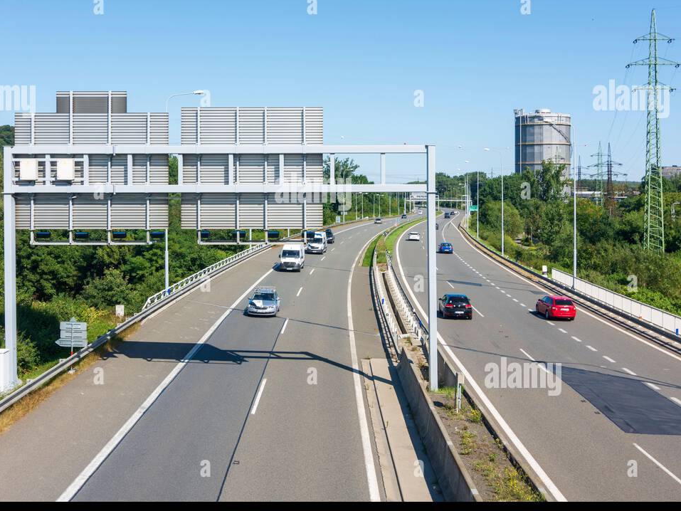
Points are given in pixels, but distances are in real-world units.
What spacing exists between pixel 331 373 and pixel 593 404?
736 cm

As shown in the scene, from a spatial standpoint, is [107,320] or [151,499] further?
[107,320]

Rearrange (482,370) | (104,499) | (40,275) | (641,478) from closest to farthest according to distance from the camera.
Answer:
(104,499) → (641,478) → (482,370) → (40,275)

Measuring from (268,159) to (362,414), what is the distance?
23.5ft

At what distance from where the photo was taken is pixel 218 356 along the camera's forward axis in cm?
2258

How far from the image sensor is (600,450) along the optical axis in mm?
14448

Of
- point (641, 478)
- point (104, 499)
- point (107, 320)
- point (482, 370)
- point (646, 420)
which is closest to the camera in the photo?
point (104, 499)

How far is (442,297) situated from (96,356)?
19.6m

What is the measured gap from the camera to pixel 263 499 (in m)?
11.0

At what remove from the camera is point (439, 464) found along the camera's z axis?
12.9 metres

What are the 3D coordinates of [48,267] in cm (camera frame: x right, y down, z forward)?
(-2806, 120, 6333)

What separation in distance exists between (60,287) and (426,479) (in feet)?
197

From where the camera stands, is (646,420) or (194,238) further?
(194,238)

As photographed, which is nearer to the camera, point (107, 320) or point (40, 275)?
point (107, 320)

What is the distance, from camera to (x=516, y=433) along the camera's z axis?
15624 millimetres

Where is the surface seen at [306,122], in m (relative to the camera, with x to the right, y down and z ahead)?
(-0.93, -3.64, 18.05)

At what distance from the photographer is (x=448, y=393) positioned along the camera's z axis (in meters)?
17.3

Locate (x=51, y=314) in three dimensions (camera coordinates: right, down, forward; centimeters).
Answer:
(-1569, 319, 3588)

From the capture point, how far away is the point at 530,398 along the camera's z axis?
19.1 metres

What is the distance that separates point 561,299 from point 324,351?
15.3m

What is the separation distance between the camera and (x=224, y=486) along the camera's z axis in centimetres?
1142

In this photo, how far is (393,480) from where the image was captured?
12527 millimetres

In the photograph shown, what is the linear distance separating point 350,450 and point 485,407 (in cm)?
545
